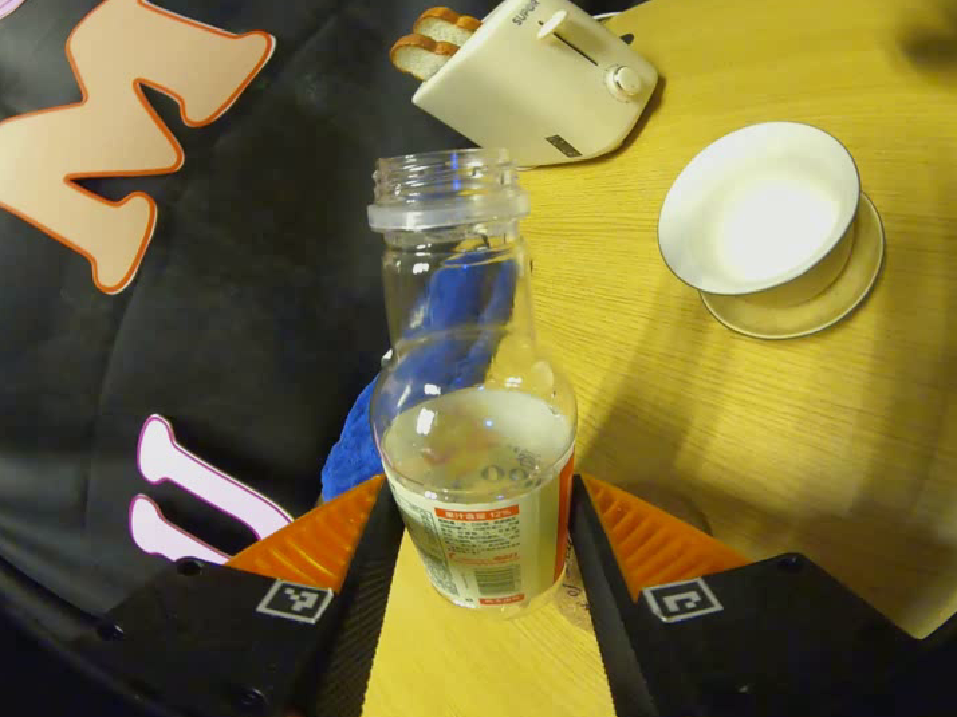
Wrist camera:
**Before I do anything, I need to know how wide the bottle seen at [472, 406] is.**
About 1.9 inches

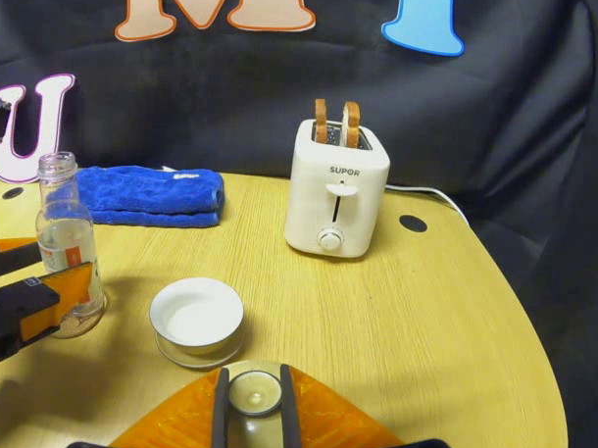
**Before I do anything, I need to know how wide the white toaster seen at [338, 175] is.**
About 4.7 inches

